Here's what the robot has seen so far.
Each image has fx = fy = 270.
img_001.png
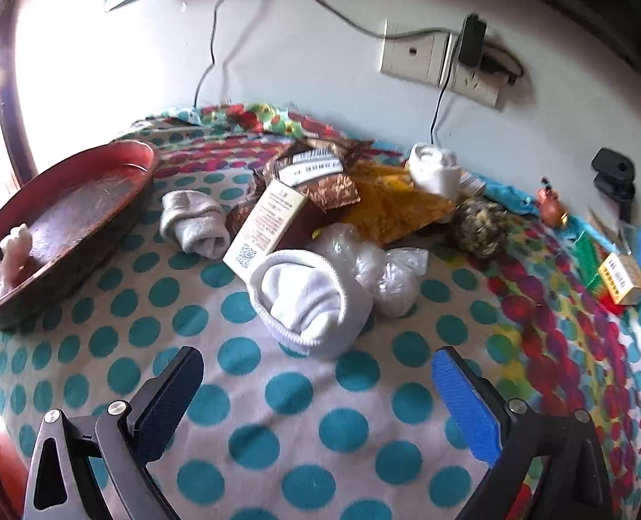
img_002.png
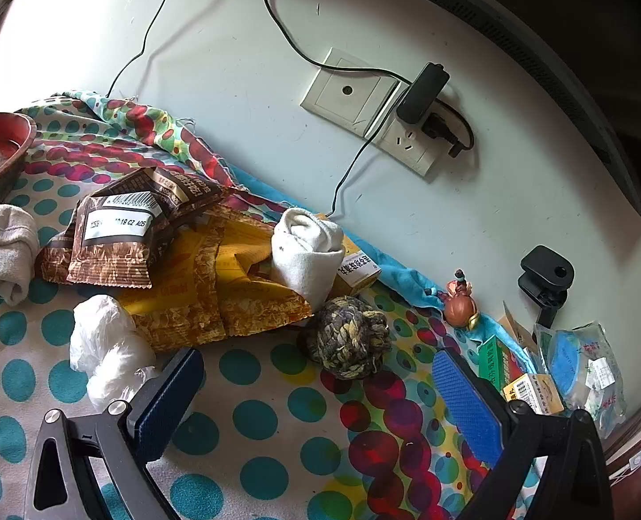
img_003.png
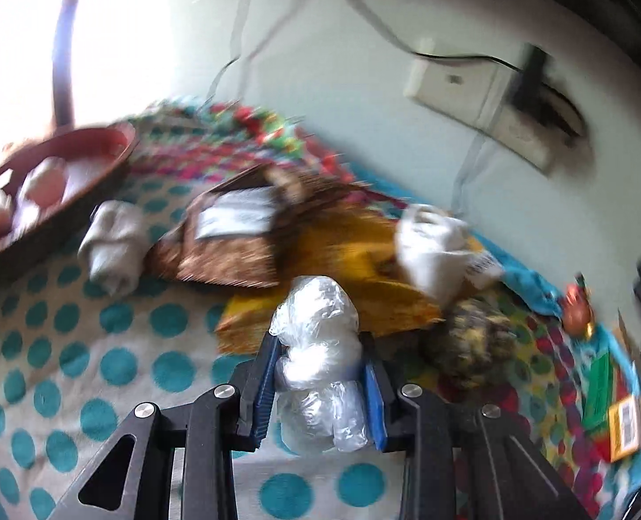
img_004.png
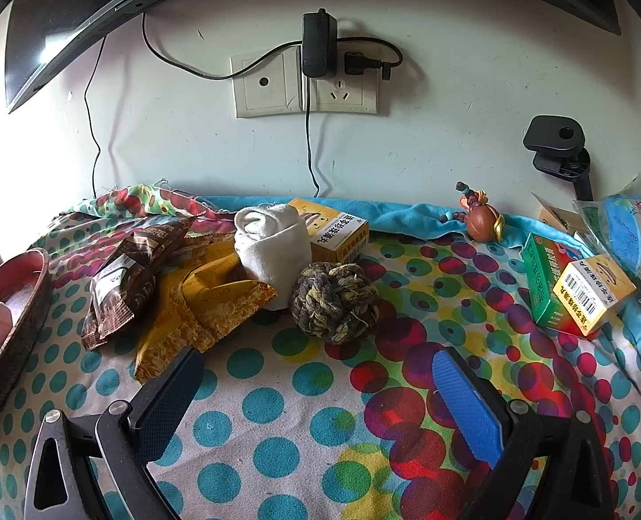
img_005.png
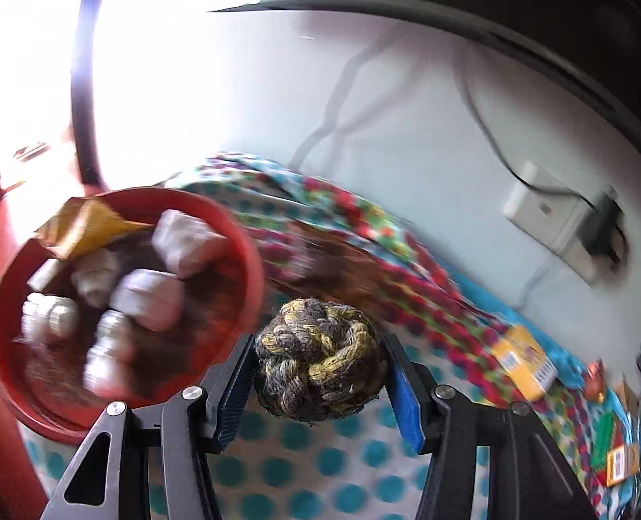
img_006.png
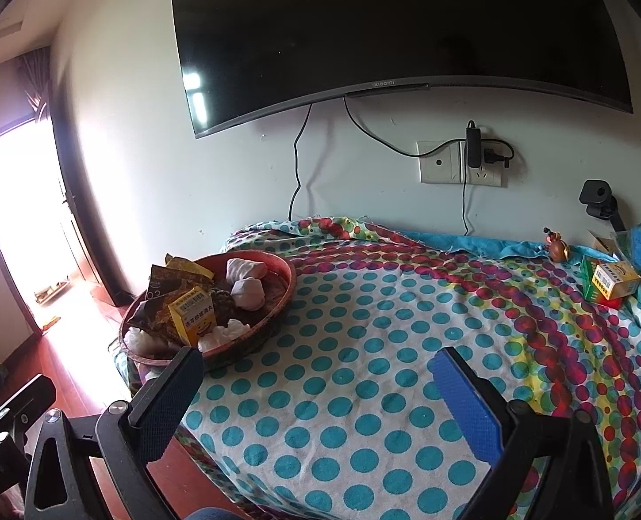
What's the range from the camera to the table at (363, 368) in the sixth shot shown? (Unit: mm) 289 millimeters
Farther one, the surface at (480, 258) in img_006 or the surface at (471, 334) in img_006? the surface at (480, 258) in img_006
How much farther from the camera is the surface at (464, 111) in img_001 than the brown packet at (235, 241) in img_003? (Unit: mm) 190 millimeters
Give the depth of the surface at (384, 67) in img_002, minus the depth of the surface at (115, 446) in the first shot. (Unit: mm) 209 millimeters
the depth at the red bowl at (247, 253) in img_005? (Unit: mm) 272 millimeters
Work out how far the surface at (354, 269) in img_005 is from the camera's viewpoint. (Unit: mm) 260 millimeters
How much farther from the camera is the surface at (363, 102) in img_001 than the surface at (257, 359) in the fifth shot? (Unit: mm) 259 millimeters
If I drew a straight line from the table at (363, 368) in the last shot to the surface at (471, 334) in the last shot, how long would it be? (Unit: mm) 145 millimeters
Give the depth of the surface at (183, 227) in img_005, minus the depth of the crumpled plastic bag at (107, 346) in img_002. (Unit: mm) 182 millimeters
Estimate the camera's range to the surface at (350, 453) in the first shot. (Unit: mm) 109 millimeters
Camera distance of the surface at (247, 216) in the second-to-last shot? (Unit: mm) 377 millimeters
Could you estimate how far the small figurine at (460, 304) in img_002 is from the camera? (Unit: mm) 297 millimeters
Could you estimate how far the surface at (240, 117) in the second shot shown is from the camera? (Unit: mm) 310 millimeters
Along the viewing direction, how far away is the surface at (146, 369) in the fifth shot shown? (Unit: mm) 184 millimeters
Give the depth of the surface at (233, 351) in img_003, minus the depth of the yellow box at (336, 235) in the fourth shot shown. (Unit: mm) -92 millimeters
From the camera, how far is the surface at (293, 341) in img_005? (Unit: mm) 96 millimeters
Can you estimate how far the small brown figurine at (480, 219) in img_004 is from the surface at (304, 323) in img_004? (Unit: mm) 221 millimeters
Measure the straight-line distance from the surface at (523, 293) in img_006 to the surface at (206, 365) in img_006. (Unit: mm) 464 millimeters
